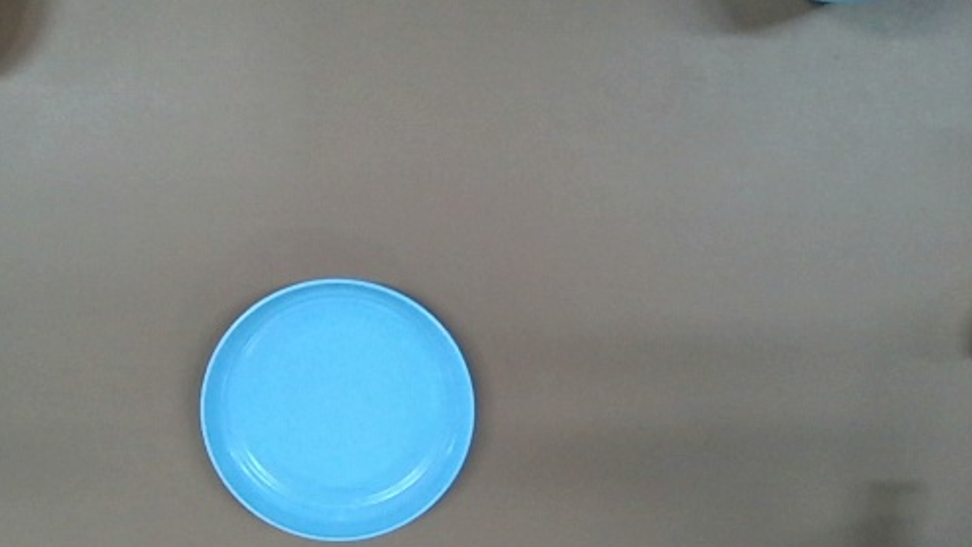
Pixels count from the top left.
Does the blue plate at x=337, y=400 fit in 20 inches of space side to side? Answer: yes
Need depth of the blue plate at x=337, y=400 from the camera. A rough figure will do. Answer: 57 centimetres
